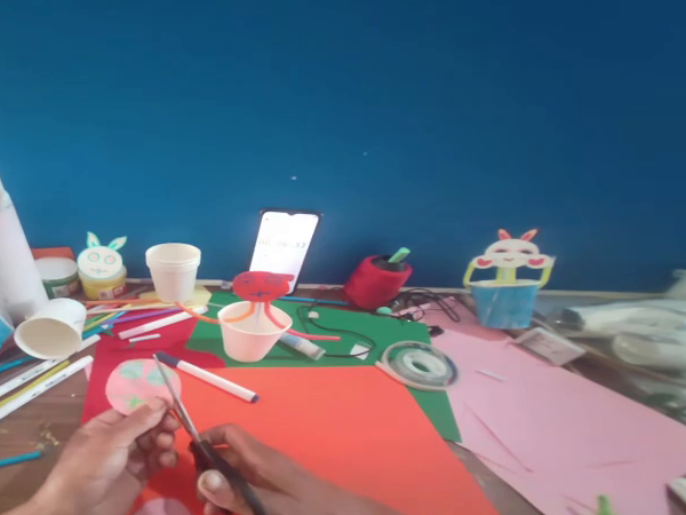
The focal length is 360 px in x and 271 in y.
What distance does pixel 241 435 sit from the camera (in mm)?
239

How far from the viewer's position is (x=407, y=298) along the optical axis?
24.20 inches

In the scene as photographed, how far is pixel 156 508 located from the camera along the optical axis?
0.700ft

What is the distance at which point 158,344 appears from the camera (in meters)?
0.37

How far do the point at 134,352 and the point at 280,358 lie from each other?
172 mm

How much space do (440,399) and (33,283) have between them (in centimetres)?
48.4

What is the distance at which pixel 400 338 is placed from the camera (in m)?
0.51

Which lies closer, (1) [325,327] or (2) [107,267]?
(2) [107,267]

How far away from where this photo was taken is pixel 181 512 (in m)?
0.22

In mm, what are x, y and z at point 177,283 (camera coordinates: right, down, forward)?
(-200, 39, 428)

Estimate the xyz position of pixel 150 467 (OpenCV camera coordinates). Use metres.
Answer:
(-0.128, 0.206, 0.212)

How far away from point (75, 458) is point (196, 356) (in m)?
0.21

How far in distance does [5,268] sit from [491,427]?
54.3 cm

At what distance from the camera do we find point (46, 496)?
0.451 ft

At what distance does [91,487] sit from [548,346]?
1.797 feet

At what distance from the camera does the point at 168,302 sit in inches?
17.31

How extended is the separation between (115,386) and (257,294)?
16.8 cm

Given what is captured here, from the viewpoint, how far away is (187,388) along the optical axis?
1.065 feet

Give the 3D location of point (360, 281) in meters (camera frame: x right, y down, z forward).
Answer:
(0.022, 0.044, 0.553)
